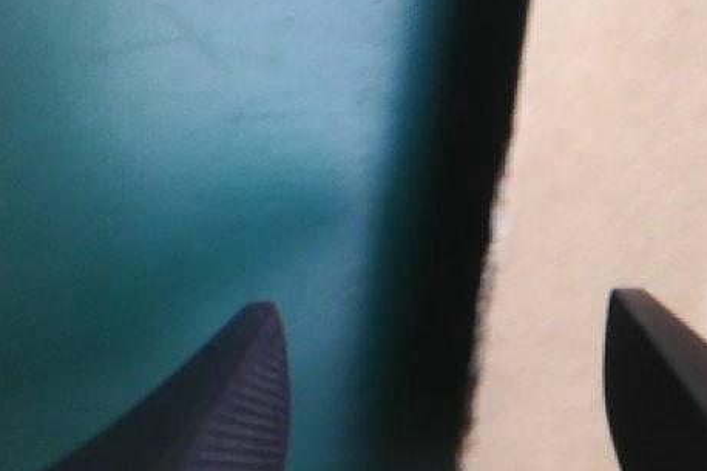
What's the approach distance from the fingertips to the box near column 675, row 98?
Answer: Looks like 97 millimeters.
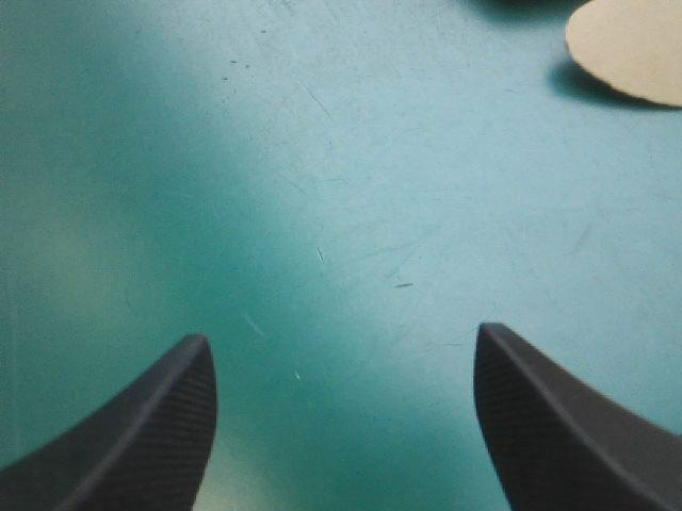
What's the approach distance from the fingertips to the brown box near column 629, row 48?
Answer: Looks like 226 millimeters.
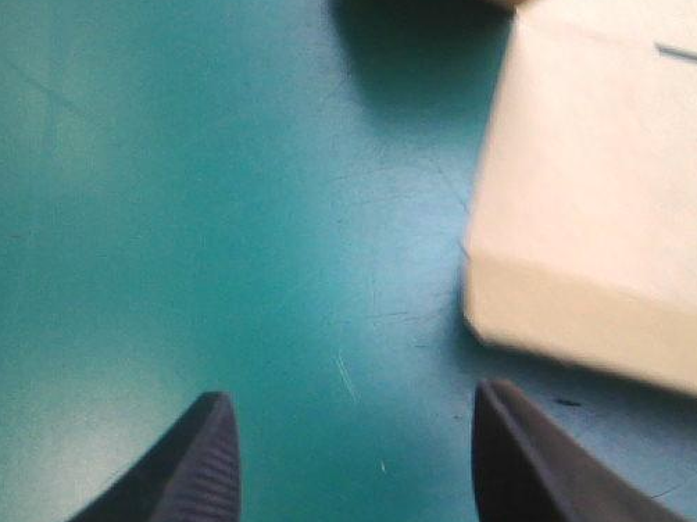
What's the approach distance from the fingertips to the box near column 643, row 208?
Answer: Looks like 171 millimeters.
